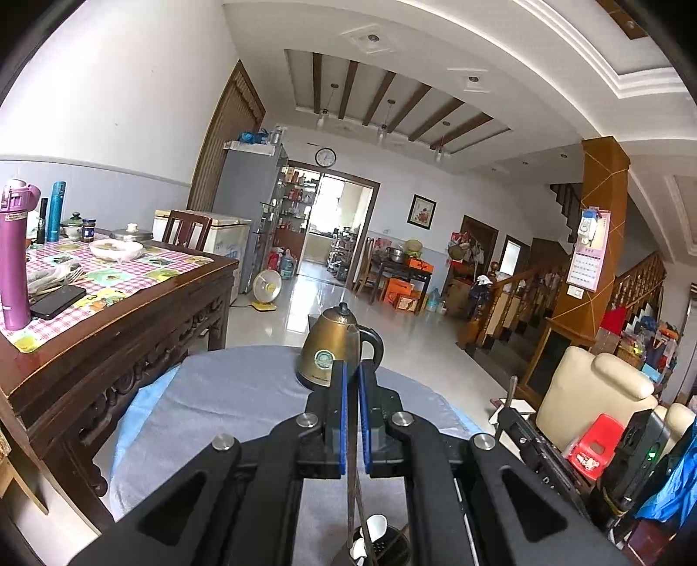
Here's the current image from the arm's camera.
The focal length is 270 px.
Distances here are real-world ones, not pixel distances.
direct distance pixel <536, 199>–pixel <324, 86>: 4.45 m
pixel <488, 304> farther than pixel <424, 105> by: 0.56 m
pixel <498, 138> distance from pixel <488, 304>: 2.13 m
